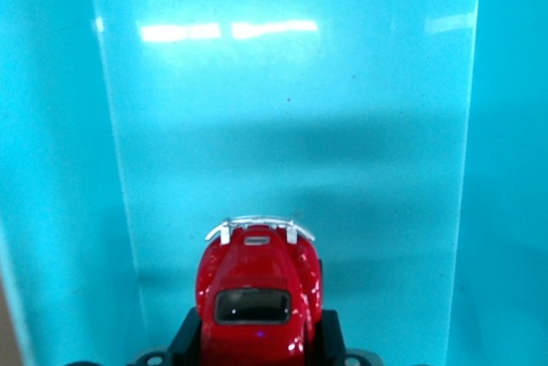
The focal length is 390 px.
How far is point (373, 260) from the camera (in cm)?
26.7
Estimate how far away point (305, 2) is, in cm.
22.3
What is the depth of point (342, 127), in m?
0.244
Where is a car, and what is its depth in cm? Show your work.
Location: (259, 279)
Opposite edges: (202, 322), (318, 322)
Span in the image = 318 - 202 = 116 px
Physical span ≈ 4.0 cm
Depth = focal length × physical span / span in the image = 390 × 4.0 / 116 = 13.4 cm
